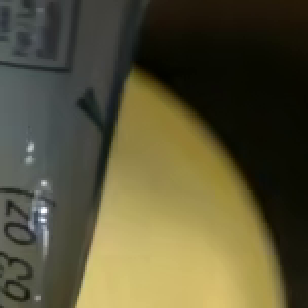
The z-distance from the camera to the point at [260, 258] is 21.1 centimetres.
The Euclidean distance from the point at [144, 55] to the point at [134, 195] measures 5.4 centimetres.
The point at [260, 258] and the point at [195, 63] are 7.6 centimetres apart.
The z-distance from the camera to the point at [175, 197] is 22.1 centimetres.
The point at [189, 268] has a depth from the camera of 21.9 centimetres.
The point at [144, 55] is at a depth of 24.6 centimetres.
